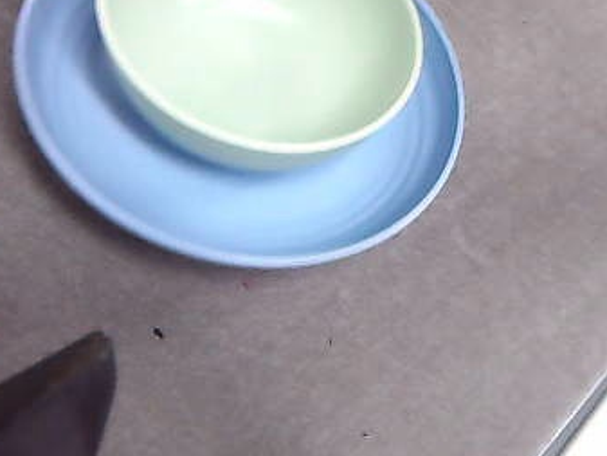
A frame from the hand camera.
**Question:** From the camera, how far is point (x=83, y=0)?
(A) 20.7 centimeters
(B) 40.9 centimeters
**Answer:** (B)

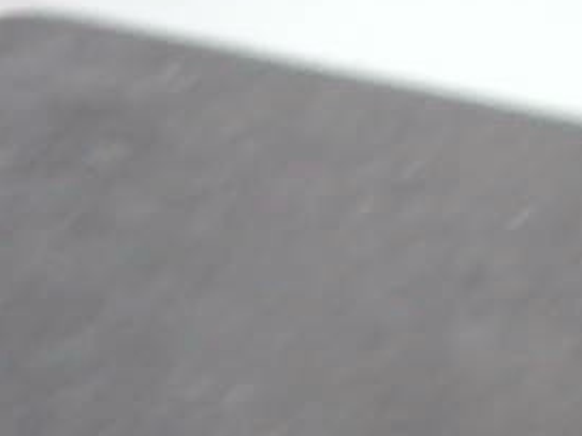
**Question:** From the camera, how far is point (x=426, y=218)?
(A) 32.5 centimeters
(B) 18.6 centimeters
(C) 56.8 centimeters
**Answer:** (C)

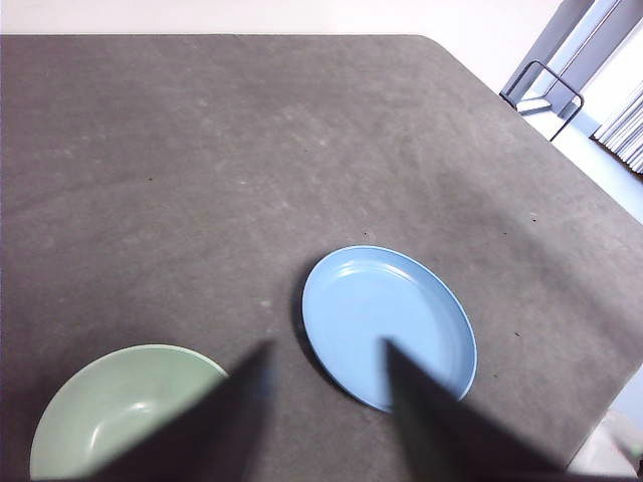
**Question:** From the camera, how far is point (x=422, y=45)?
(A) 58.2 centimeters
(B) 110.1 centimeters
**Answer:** (B)

